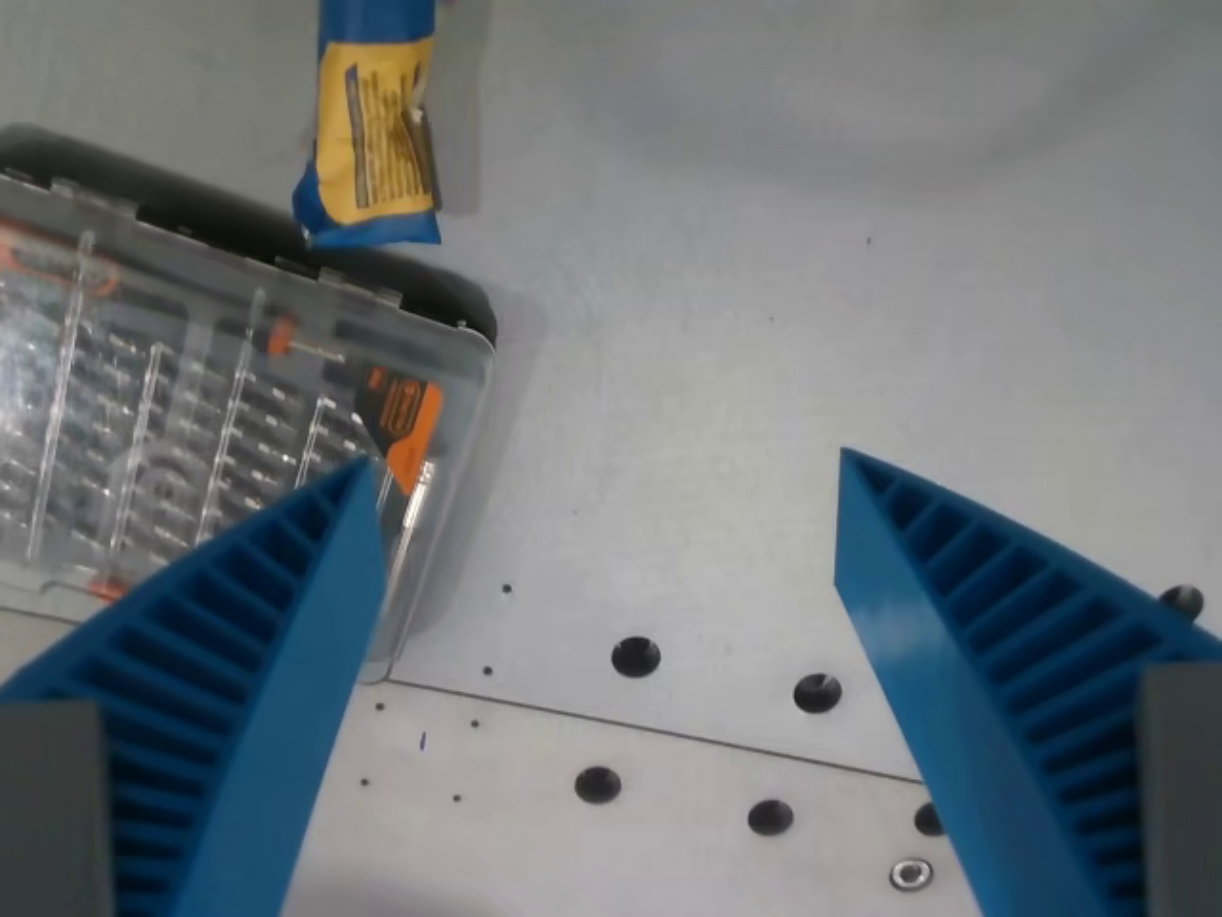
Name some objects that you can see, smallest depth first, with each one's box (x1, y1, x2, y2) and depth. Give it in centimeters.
- blue yellow snack wrapper: [292, 0, 441, 246], 32.3 cm
- clear plastic toolbox: [0, 132, 495, 680], 35.8 cm

